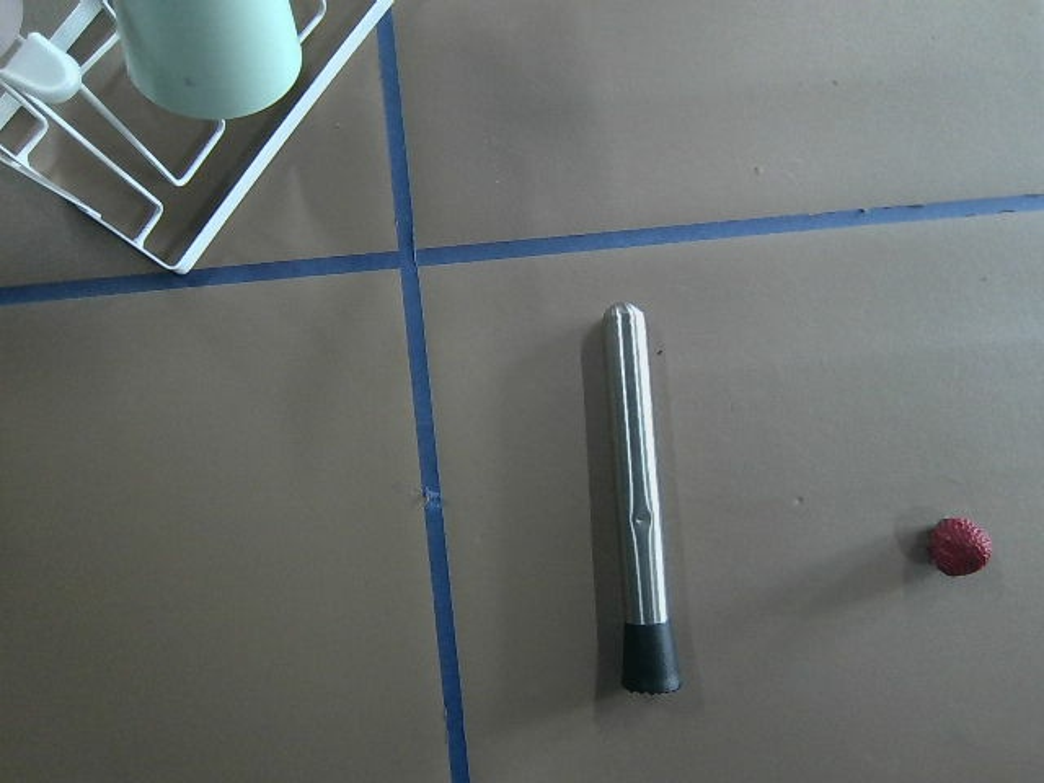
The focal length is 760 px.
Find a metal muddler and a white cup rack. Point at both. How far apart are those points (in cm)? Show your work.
Metal muddler: pixel (650, 656), depth ≈ 40.0 cm
White cup rack: pixel (212, 188), depth ≈ 41.8 cm
Offset in the image plane ≈ 34.6 cm
Depth offset = 41.8 - 40.0 = 1.8 cm
Distance = √(offset in the image plane² + depth offset²) = √(34.6² + 1.8²) = 34.6 cm
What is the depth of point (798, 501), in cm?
43.2
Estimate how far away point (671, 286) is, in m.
0.434
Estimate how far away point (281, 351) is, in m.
0.418
